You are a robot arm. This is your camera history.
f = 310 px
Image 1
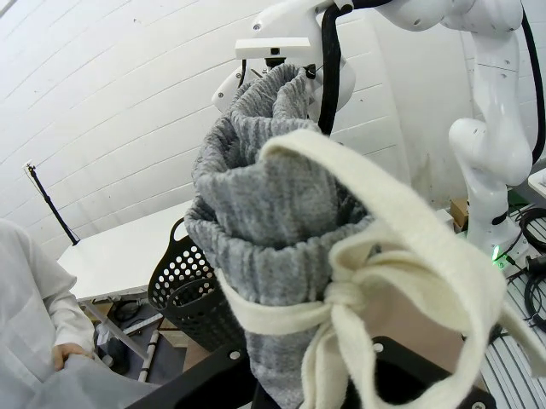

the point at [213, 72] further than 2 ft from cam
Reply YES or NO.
YES
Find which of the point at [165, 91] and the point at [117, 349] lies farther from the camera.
point at [117, 349]
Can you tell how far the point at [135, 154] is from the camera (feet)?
5.3
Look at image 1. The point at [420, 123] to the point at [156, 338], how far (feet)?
7.4
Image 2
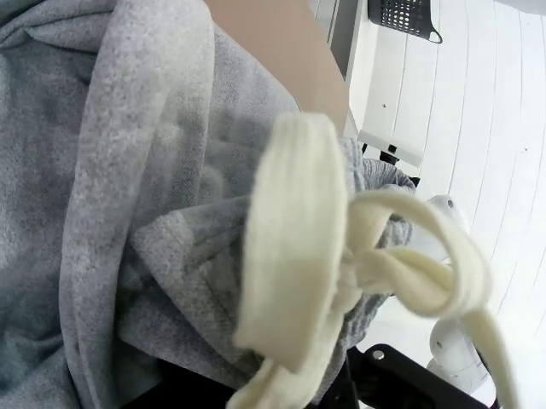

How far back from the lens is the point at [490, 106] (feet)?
4.2
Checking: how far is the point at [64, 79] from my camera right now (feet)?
0.3
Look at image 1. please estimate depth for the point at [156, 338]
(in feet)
6.6
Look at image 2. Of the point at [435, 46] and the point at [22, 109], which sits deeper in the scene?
point at [435, 46]
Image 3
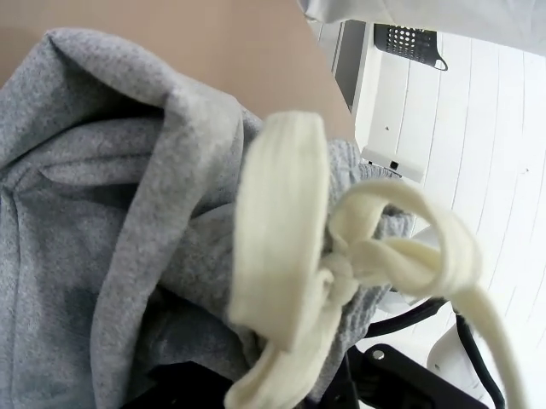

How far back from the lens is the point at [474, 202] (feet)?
4.6
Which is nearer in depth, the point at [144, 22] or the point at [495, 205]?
point at [144, 22]
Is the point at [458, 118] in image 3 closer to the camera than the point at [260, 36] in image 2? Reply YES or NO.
NO
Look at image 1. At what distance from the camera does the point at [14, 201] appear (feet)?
5.7
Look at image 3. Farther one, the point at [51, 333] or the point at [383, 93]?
point at [383, 93]
